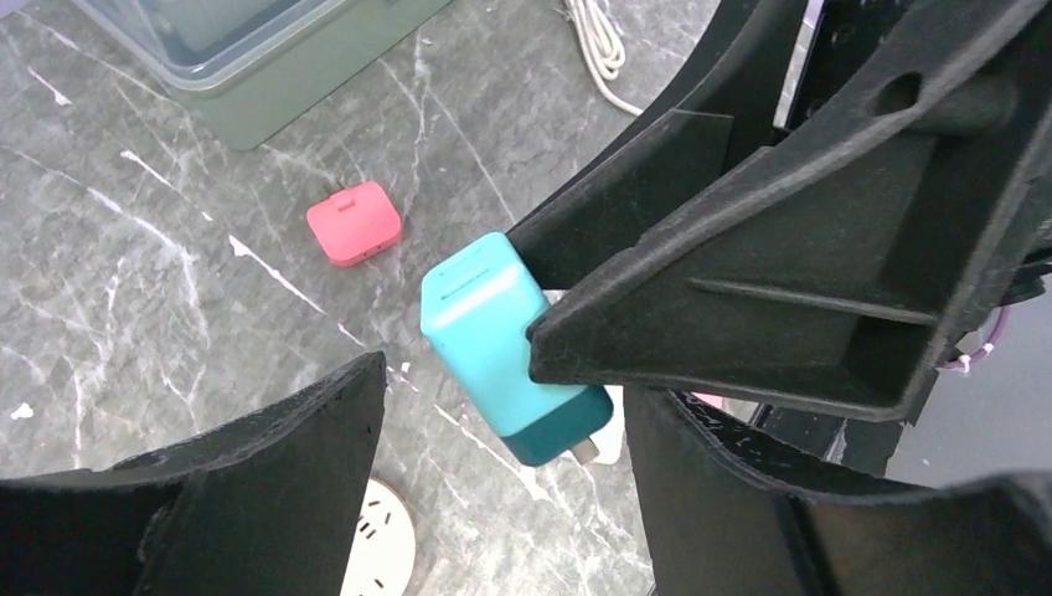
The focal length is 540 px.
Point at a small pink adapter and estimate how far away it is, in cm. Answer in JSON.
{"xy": [356, 222], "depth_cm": 43.2}
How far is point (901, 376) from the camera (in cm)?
11.2
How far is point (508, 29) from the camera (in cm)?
53.8
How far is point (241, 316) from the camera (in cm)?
41.1
